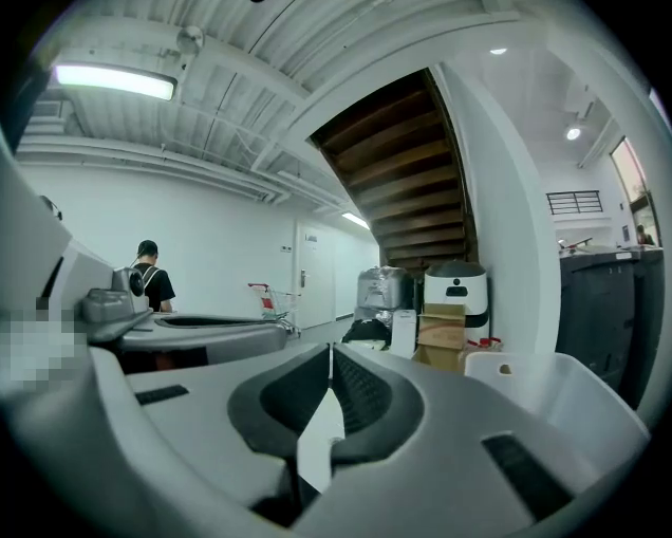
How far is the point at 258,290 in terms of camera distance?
7.212ft

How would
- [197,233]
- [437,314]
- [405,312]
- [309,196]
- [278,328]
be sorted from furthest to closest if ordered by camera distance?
[309,196] → [197,233] → [405,312] → [437,314] → [278,328]

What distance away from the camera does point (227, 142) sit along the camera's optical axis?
140.9 centimetres

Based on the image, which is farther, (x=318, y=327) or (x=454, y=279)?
(x=318, y=327)

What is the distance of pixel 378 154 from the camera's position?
4.719 feet

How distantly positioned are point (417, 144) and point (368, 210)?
103.5 centimetres

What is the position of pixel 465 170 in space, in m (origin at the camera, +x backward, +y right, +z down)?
(-1.395, 1.517, -1.134)

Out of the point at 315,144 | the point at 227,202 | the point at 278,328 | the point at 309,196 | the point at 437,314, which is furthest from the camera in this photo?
the point at 309,196

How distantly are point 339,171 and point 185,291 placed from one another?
240.9cm

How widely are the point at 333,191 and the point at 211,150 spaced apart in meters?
1.96

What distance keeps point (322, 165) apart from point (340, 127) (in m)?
0.53

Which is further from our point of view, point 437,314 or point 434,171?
point 434,171

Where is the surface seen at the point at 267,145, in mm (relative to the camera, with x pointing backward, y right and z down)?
(-1301, -686, -1256)

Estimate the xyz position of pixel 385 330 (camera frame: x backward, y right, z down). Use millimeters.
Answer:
(-1301, 422, 526)

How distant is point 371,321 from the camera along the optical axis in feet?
4.38

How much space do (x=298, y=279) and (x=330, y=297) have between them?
933 mm

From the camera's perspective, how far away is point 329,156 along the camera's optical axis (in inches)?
62.35

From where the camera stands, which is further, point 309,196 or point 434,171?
point 309,196

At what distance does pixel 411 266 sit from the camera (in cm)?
244.8

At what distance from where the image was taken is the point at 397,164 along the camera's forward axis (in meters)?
1.40

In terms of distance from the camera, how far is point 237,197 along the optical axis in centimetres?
206.3

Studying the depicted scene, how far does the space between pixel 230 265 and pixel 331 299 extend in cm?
216.2

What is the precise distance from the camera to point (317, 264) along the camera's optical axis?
128.51 inches
